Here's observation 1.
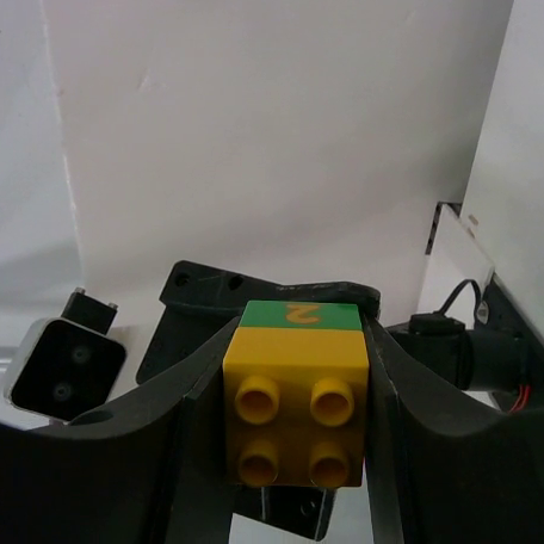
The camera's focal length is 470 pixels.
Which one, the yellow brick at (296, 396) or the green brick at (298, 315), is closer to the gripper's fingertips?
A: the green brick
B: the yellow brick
A
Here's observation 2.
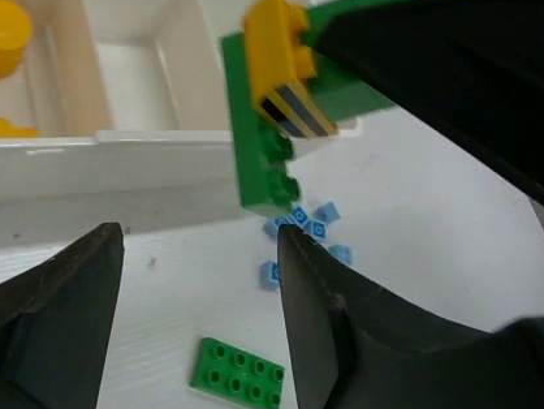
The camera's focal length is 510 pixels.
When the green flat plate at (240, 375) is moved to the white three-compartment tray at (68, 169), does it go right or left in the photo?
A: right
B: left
B
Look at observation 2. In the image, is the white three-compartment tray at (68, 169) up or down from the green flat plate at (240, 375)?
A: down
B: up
B
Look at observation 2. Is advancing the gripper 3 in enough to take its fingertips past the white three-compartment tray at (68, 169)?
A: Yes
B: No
B
